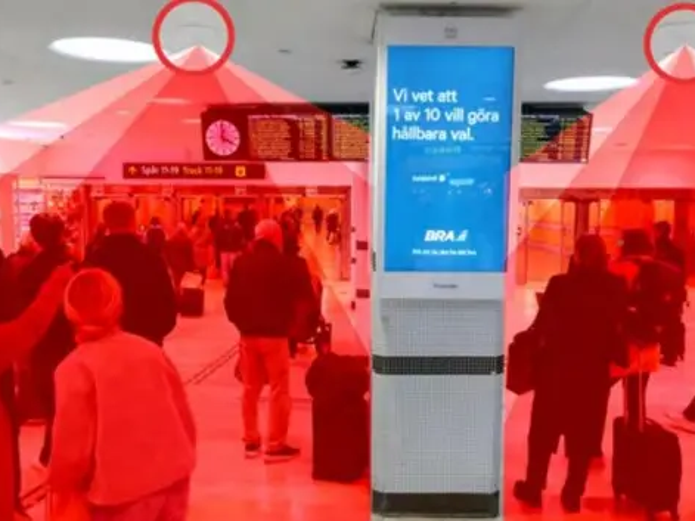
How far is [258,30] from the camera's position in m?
5.06

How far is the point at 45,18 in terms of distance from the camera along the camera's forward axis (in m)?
4.72

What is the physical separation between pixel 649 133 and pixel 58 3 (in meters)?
9.96

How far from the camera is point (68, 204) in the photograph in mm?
14068

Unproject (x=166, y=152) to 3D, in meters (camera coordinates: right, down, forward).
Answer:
(-3.10, -1.84, 12.70)

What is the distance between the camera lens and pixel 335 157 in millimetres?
7917

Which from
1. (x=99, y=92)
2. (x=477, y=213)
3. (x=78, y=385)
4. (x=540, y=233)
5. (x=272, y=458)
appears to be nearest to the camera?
(x=78, y=385)

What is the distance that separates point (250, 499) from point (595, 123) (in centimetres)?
817

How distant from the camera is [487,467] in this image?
4399 mm

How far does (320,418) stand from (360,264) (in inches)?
187

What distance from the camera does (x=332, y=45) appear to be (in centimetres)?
551

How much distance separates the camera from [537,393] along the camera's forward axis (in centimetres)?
452

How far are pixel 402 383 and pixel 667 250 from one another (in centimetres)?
511

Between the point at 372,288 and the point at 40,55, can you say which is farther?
the point at 40,55

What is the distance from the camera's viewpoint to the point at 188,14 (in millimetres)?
4331

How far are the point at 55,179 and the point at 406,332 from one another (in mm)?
11376

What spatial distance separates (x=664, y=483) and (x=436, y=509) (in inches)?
52.6

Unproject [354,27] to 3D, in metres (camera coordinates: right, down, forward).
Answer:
(0.05, -1.54, 4.92)

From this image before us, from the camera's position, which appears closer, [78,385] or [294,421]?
[78,385]

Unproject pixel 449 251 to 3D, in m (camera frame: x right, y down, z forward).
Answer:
(0.59, -0.05, 4.29)

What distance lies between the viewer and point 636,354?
4.62 m

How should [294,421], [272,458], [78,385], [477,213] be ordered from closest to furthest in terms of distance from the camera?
[78,385] < [477,213] < [272,458] < [294,421]
